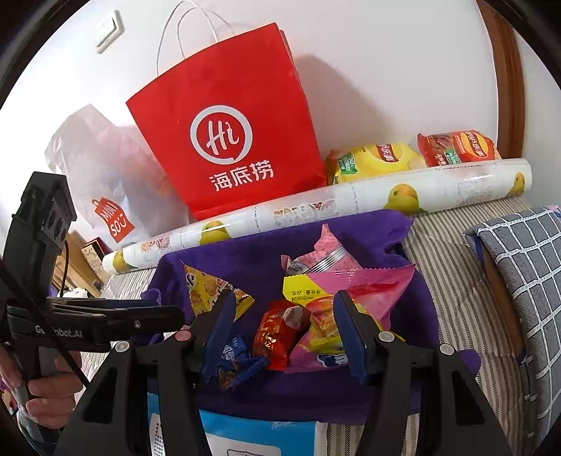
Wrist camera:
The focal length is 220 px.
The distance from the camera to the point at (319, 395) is 5.7 inches.
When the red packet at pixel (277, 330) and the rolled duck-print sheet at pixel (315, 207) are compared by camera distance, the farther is the rolled duck-print sheet.
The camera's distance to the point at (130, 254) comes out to 12.9 inches.
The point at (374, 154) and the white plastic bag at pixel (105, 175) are 17.0 inches apart.
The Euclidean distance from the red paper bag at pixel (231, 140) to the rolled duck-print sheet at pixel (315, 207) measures 5.3 inches.
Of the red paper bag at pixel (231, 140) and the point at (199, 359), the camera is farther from the red paper bag at pixel (231, 140).
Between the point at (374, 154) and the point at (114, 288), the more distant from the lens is the point at (114, 288).
